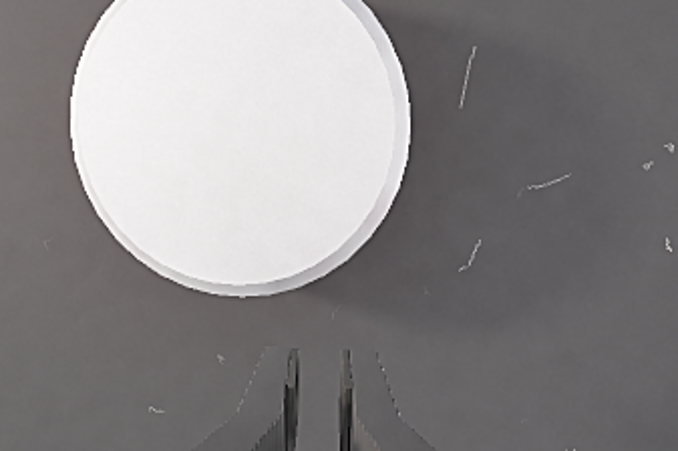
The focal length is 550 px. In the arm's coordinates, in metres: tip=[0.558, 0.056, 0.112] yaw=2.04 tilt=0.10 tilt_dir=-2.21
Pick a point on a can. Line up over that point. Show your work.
Can: at (240, 121)
Where the gripper would land: (328, 319)
Gap right in the picture ~ -0.021 m
Gap up in the picture ~ 0.058 m
Picture right, in the arm's axes = (cos(yaw), sin(yaw)) = (cos(2.04), sin(2.04)) = (-0.452, 0.892)
Picture up, in the arm's axes = (-sin(yaw), cos(yaw)) = (-0.892, -0.452)
Move = gap right * picture right + gap up * picture up = -0.021 * (-0.452, 0.892) + 0.058 * (-0.892, -0.452) = (-0.042, -0.045) m
Goal = tip + move = (0.558, 0.056) + (-0.042, -0.045) = (0.516, 0.011) m
Distance to move = sqrt((-0.042)**2 + (-0.045)**2) = 0.062 m
Lined up already (within 0.02 m)? 0.062 >= 0.02, so no
